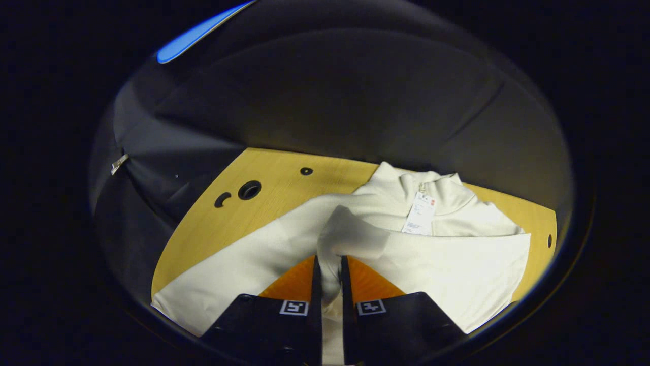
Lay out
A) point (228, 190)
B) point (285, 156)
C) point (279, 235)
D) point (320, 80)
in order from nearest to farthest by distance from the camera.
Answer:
point (320, 80) < point (279, 235) < point (228, 190) < point (285, 156)

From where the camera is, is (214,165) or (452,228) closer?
(452,228)

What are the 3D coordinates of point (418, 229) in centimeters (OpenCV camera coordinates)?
(11.4, 5.8, 17.3)

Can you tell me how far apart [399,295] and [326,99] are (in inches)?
9.38

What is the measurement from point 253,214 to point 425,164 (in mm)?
314

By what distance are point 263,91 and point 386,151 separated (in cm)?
22.5

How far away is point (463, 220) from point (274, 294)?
239mm

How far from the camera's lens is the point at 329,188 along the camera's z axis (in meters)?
0.27

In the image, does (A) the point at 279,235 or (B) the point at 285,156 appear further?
(B) the point at 285,156

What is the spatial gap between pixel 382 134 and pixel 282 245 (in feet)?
0.74

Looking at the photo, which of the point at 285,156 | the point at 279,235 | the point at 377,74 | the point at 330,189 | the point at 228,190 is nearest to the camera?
the point at 377,74

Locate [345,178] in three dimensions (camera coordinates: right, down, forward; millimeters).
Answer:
(33, -18, 279)

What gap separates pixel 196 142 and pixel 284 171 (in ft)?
0.87

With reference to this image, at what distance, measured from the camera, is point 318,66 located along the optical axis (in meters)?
0.14

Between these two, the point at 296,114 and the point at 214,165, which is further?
the point at 214,165

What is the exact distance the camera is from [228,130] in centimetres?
30.6

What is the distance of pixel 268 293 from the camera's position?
0.07 metres

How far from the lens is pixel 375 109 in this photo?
18.1 centimetres

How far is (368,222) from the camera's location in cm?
18.8

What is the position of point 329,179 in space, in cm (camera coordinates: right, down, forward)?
(0.7, -1.7, 28.3)

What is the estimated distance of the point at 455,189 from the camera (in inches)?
7.93

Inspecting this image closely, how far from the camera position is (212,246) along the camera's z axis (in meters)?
0.21

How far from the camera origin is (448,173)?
0.799ft
